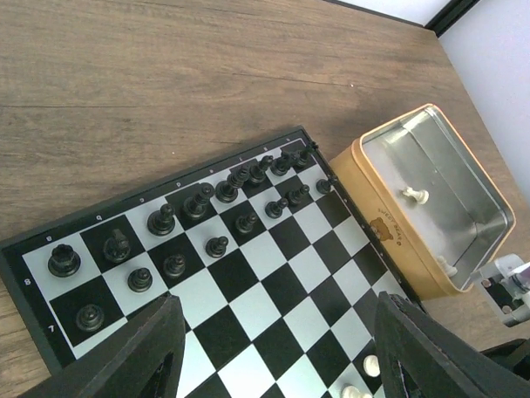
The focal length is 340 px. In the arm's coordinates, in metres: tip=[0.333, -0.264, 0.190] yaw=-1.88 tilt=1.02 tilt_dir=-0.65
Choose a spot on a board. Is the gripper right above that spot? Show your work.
Board: at (279, 311)
Where the gripper would land: (159, 354)
Gap right in the image: about 0.083 m
Gap up in the image: about 0.032 m
Image right, in the arm's axes = (cos(yaw), sin(yaw)) = (cos(-1.88), sin(-1.88)) = (-0.304, -0.953)
Image up, in the arm's axes = (-sin(yaw), cos(yaw)) = (0.953, -0.304)
Move = gap right * image right + gap up * image up = 0.083 * (-0.304, -0.953) + 0.032 * (0.953, -0.304) = (0.005, -0.089) m
New position = tip + move = (0.333, -0.264) + (0.005, -0.089) = (0.338, -0.353) m
Distance to move = sqrt(0.005^2 + (-0.089)^2) = 0.089 m
Lined up (within 0.02 m)? 0.089 >= 0.02, so no
